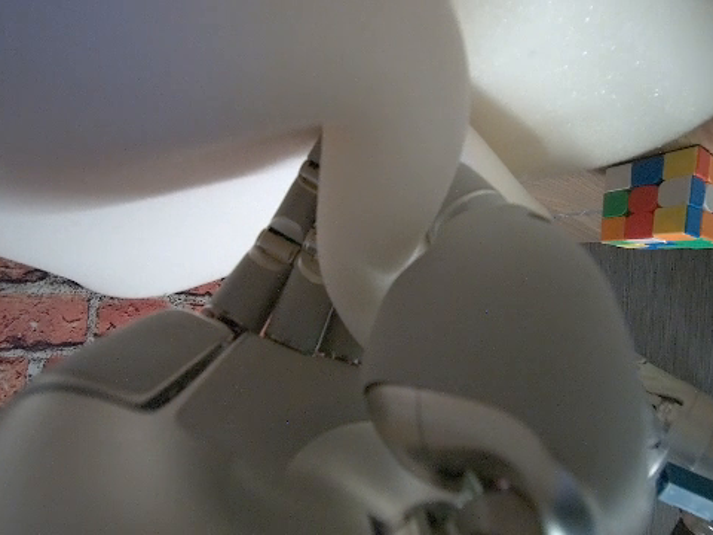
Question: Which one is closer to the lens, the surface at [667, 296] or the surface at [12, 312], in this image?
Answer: The surface at [12, 312]

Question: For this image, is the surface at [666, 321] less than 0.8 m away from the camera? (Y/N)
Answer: N

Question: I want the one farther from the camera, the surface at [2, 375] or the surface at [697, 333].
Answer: The surface at [697, 333]

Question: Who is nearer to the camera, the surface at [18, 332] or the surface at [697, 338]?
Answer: The surface at [18, 332]

